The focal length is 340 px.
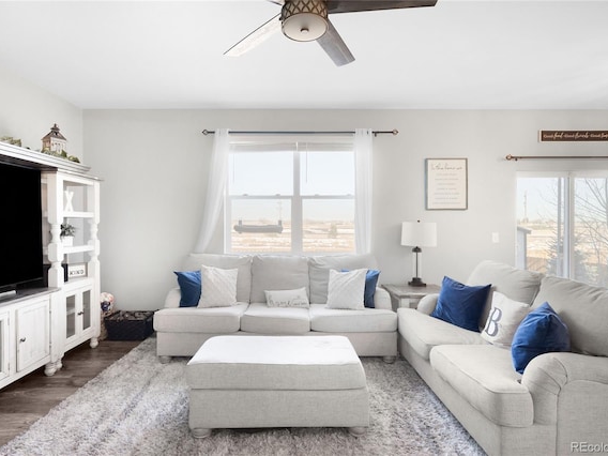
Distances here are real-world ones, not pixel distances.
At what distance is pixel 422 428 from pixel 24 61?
161 inches

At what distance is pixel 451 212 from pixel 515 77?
153 centimetres

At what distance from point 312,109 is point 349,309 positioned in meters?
2.36

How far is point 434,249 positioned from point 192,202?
9.68 ft

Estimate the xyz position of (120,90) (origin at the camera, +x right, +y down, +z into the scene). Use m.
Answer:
(-1.87, -1.40, 3.45)

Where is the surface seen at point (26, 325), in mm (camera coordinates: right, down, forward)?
(-2082, 734, 2522)

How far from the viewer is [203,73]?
3081mm

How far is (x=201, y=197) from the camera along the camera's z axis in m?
4.06

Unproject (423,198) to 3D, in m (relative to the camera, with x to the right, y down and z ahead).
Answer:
(1.43, -0.35, 4.13)

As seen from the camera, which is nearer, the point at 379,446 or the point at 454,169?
the point at 379,446

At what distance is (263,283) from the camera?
11.9 ft

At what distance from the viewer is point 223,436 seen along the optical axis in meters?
1.97

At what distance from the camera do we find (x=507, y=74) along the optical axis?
315 centimetres

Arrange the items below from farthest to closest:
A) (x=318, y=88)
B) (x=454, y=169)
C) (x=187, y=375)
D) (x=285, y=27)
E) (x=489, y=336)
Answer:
1. (x=454, y=169)
2. (x=318, y=88)
3. (x=489, y=336)
4. (x=187, y=375)
5. (x=285, y=27)

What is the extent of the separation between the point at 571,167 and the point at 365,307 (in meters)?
3.08

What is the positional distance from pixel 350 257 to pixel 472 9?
7.91 feet

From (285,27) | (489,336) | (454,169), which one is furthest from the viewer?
(454,169)

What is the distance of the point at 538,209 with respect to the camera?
4.18 m

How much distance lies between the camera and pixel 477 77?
10.6ft

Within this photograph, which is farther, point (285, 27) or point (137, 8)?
point (137, 8)

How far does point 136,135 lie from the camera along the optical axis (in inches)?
159

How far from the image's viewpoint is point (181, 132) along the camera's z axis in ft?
13.3

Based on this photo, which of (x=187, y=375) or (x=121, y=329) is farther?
(x=121, y=329)
